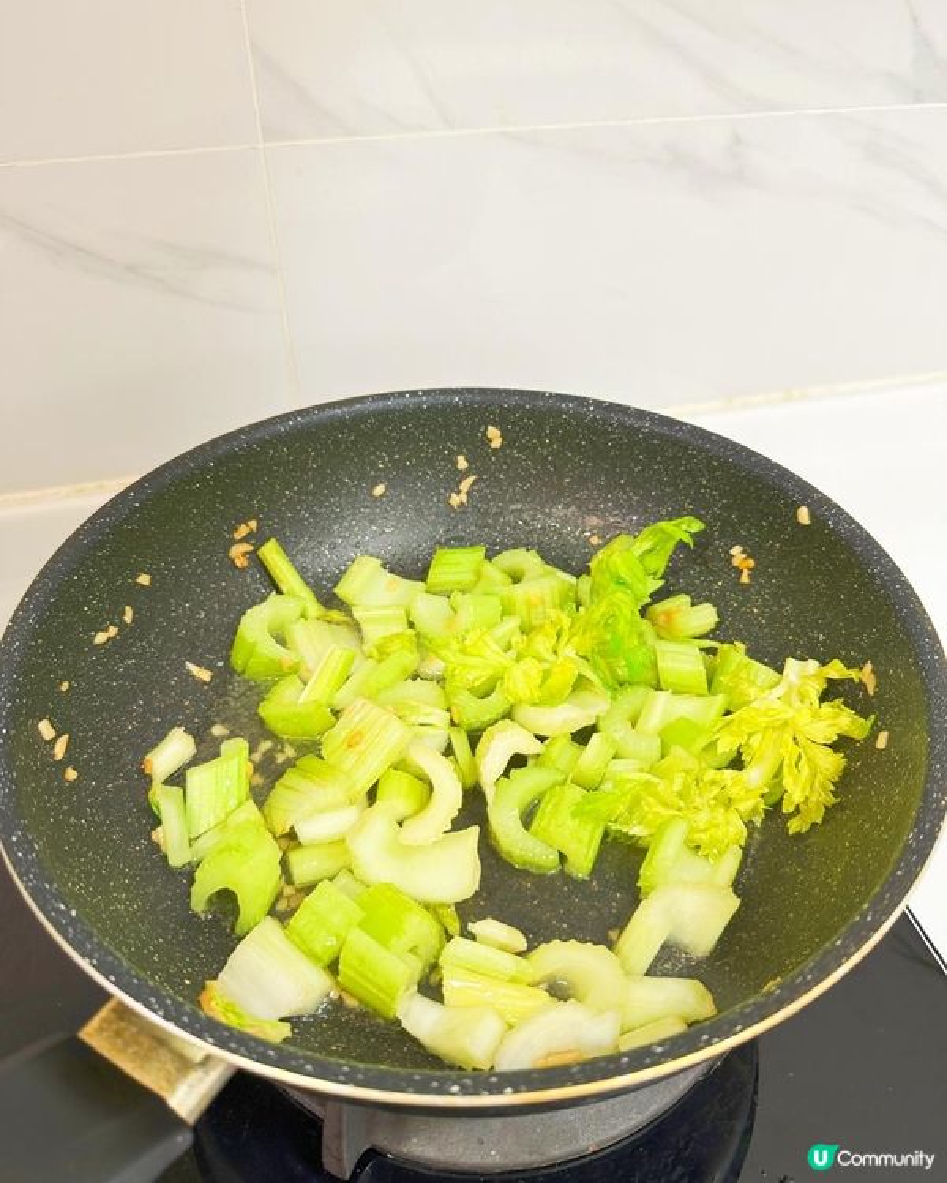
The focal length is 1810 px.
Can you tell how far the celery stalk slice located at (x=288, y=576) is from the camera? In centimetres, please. Roughly 61.4 cm
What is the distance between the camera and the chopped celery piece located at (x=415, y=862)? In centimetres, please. Roughly 54.1 cm
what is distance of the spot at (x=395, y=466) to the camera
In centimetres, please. Roughly 63.1 cm
